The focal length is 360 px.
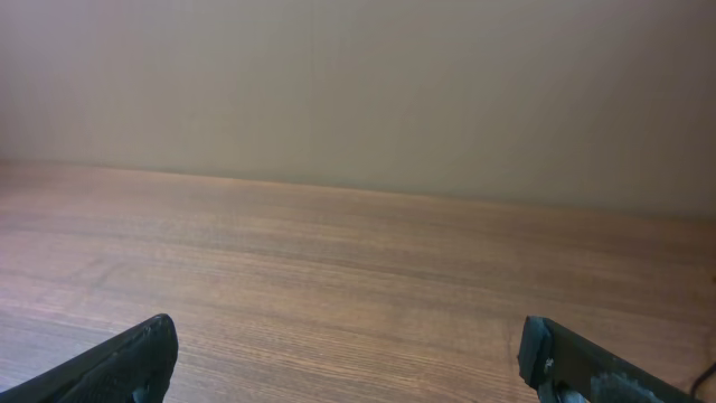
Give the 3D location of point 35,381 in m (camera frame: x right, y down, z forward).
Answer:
(-0.053, 0.030, 0.060)

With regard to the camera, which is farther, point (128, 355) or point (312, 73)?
point (312, 73)

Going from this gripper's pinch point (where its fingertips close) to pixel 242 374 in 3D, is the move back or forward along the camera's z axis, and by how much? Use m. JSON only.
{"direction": "forward", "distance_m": 0.206}

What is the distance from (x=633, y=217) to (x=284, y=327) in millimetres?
542

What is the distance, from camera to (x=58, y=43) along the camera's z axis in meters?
0.653

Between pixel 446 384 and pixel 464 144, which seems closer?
pixel 446 384

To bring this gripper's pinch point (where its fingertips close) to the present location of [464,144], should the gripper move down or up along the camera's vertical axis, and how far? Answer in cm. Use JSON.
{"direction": "up", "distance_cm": 12.4}

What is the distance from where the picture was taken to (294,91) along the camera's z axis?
0.606 m

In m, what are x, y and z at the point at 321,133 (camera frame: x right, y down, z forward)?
(-0.057, -0.115, 0.629)

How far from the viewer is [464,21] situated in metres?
0.510

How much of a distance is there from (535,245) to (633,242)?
0.458 ft

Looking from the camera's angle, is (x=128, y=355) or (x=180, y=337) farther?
(x=180, y=337)

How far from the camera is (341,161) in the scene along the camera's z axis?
644 mm

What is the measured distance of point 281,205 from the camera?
59.0 centimetres

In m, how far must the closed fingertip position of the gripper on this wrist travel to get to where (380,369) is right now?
0.236

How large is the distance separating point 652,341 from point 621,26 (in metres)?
0.393

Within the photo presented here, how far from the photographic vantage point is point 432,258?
17.86 inches

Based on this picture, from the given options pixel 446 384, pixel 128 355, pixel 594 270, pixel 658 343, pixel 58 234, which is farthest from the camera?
pixel 58 234

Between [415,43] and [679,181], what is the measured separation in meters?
0.443

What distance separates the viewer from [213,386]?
29.0 centimetres

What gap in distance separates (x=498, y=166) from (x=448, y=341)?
1.142 feet

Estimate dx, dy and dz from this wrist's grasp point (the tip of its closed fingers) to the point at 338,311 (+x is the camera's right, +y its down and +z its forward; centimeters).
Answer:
(-1.6, 7.8, 27.3)

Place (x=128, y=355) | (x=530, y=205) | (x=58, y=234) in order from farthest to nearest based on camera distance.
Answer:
1. (x=530, y=205)
2. (x=58, y=234)
3. (x=128, y=355)

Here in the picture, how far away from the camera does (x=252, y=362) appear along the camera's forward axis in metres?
0.311

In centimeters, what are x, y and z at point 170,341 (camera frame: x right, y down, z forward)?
(-4.7, 3.6, 9.1)

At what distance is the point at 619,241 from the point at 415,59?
383 mm

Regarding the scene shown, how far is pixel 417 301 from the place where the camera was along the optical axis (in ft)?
1.248
